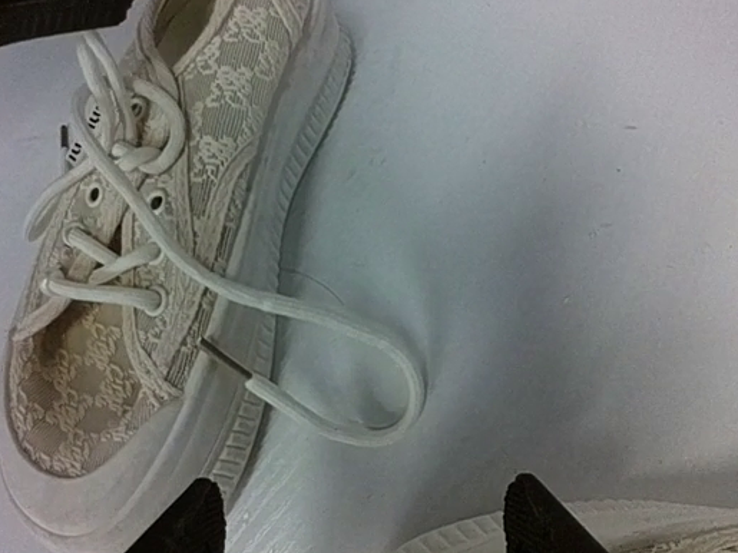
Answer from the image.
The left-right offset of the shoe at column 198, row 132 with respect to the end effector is 5 centimeters to the left.
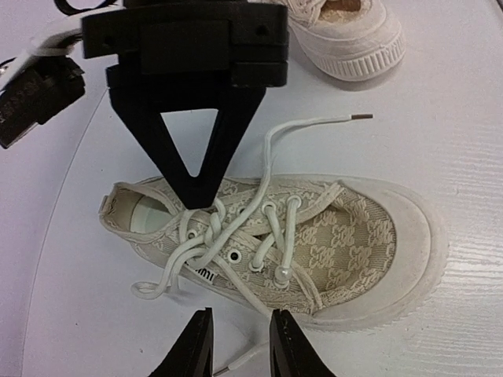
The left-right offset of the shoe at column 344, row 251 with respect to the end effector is 6 centimeters to the right.
